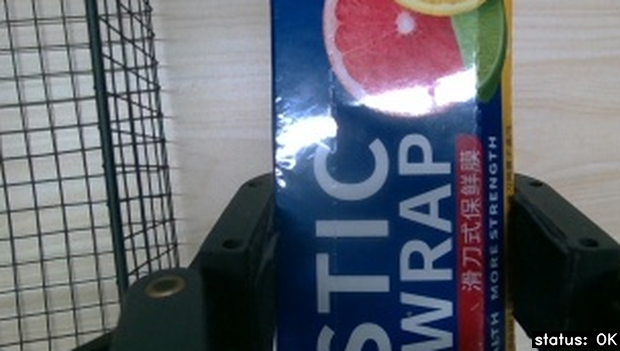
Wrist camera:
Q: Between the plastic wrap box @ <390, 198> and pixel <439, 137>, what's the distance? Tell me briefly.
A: Taking depth into account, the plastic wrap box @ <390, 198> and pixel <439, 137> are 1.3 cm apart.
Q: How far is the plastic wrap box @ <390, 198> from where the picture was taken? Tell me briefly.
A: Measured from the camera, the plastic wrap box @ <390, 198> is 7.1 cm away.
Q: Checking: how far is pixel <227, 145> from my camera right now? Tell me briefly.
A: The distance from the camera to pixel <227, 145> is 23.3 cm.
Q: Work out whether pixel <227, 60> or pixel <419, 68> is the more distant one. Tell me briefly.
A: Comparing pixel <227, 60> with pixel <419, 68>, the object at greater depth is pixel <227, 60>.
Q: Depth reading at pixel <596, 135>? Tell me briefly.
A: From where the picture was taken, pixel <596, 135> is about 23.7 cm away.
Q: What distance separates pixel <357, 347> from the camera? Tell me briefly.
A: Measured from the camera, pixel <357, 347> is 7.1 cm away.
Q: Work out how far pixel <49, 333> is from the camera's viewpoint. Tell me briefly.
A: The range from the camera to pixel <49, 333> is 23.1 cm.
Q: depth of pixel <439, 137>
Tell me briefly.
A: The camera sees pixel <439, 137> at a depth of 7.1 cm.
